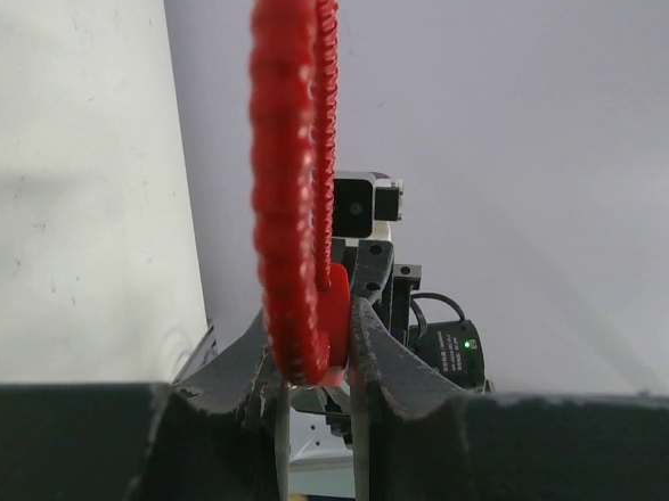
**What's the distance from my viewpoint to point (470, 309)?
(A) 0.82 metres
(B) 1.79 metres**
A

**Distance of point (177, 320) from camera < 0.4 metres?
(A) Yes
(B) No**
B

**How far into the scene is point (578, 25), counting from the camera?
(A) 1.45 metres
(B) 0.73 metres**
B

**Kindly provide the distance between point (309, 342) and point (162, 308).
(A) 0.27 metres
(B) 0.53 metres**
B

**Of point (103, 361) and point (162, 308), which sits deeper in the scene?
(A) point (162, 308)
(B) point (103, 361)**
A

